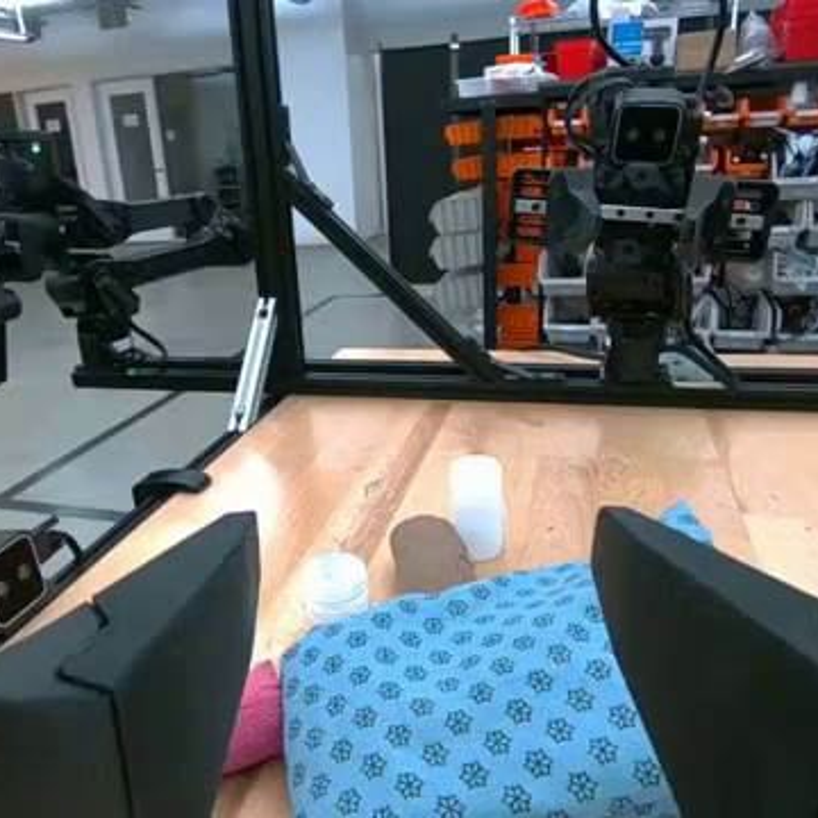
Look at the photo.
Query: can u tell if the blue patterned cloth at (464, 714) is left or right of gripper
a. left b. right
Result: b.
Query: How much approach distance remains between the fingertips and the blue patterned cloth at (464, 714)?
a. 0.119 m b. 0.072 m c. 0.197 m
Result: a.
